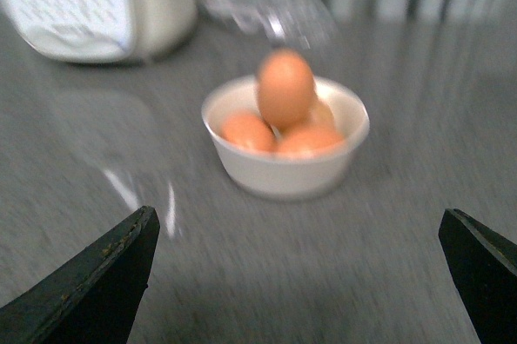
Question: What's the fingertip-to-target distance if the target is the egg at (286, 95)?
Answer: 6 in

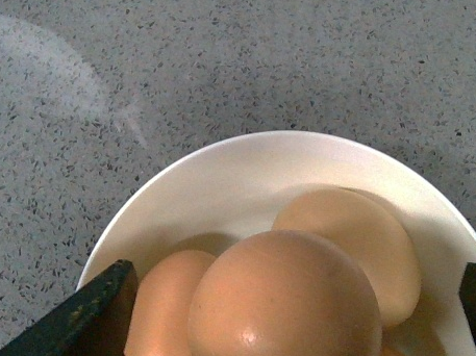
Question: What's the fingertip-to-target distance if the target is the egg at (285, 329)?
Answer: 1 in

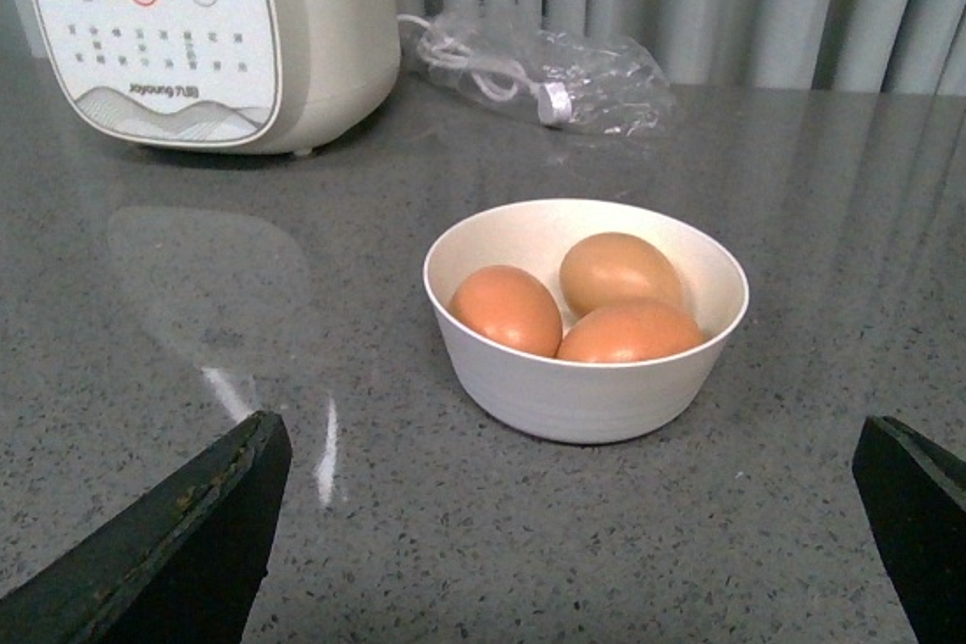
Question: What's the fingertip-to-target distance if the target is the bowl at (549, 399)?
Answer: 5 in

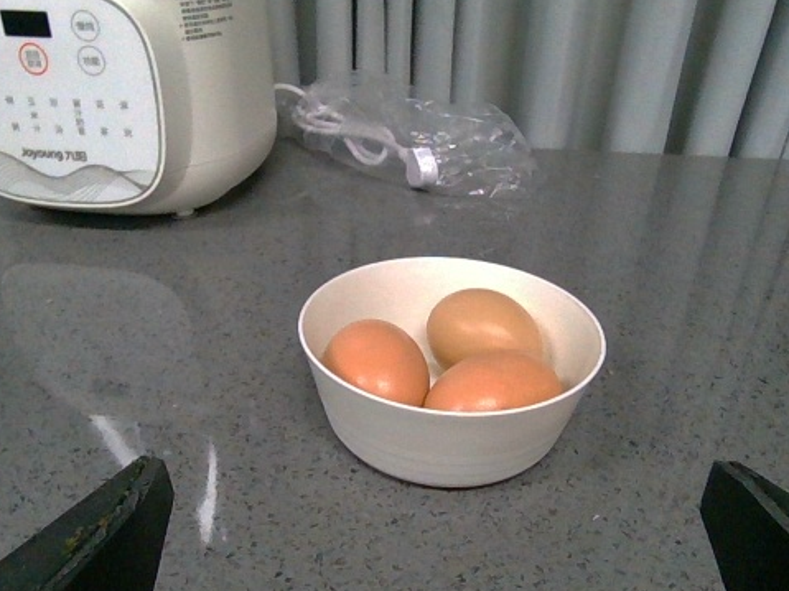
Question: What's the fingertip-to-target distance if the target is the bowl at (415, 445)?
Answer: 5 in

